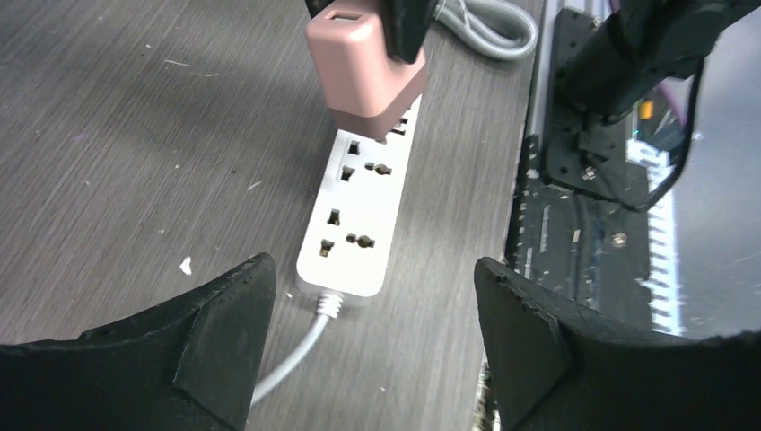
Prompt: How far are the pincers' tips from the pink plug at (x=363, y=67)? No need to be exact. Reply in plain English.
Response: It measures 3 inches.

